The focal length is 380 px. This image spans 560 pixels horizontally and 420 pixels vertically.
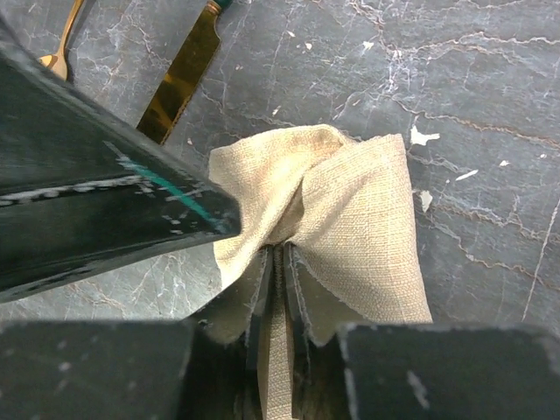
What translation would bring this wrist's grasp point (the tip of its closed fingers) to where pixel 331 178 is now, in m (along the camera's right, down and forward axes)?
(0.018, -0.028, -0.018)

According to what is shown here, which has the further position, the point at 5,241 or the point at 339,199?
the point at 339,199

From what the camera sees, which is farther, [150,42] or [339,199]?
[150,42]

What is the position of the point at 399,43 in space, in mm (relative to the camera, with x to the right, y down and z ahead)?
(49, -69, 155)

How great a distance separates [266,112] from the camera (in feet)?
0.566

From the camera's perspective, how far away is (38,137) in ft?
0.317

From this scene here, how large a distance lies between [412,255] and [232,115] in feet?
0.341

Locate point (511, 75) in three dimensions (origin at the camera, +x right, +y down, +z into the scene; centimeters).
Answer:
(8.7, -5.0, 14.0)

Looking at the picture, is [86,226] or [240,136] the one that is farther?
[240,136]

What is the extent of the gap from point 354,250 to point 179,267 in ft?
0.299

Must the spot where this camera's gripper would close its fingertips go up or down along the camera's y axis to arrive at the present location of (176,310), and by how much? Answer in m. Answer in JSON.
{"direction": "down", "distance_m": 0.030}

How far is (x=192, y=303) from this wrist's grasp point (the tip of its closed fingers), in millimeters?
56

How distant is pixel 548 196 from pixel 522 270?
28mm

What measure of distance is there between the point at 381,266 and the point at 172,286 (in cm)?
10.3

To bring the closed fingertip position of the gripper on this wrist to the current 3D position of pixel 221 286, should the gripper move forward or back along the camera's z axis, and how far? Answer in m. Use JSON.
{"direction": "forward", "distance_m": 0.023}

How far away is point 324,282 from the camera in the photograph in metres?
0.133

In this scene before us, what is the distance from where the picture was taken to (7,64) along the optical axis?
0.091 m

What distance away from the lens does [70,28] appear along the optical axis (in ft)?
0.718

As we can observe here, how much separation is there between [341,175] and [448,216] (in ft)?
0.154

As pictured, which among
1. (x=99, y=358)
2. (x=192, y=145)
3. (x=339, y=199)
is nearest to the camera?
(x=99, y=358)

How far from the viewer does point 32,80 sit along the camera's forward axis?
0.091 m

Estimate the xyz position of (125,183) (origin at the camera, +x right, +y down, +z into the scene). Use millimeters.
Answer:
(-44, -8, 108)

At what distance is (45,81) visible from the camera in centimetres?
9.1

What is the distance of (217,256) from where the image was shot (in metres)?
0.159

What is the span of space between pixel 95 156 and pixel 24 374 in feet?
0.270

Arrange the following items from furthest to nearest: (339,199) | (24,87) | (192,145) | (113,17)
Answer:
(113,17)
(192,145)
(339,199)
(24,87)

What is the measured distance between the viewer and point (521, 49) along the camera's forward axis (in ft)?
0.459
